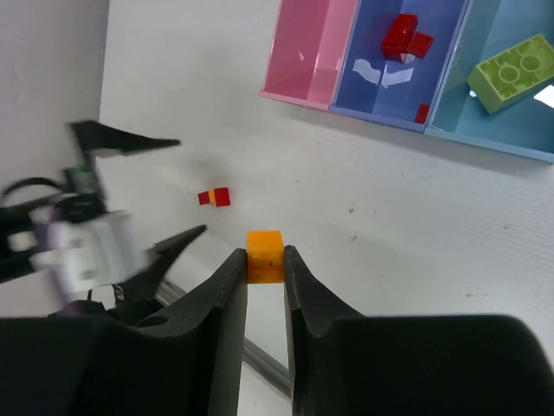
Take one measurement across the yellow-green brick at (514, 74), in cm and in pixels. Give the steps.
Actual size ≈ 3.5 cm
Edge pixels: (503, 51), (526, 96)
Apparent size = sqrt((526 - 503)^2 + (96 - 51)^2) = 51 px
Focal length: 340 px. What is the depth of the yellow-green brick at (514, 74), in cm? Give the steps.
Distance from the camera = focal length * actual size / apparent size = 340 * 3.5 / 51 = 23.3 cm
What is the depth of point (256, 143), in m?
0.404
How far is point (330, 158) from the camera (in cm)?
34.8
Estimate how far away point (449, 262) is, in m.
0.288
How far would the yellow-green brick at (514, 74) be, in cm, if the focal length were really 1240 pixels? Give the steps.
Distance from the camera = focal length * actual size / apparent size = 1240 * 3.5 / 51 = 85.1 cm
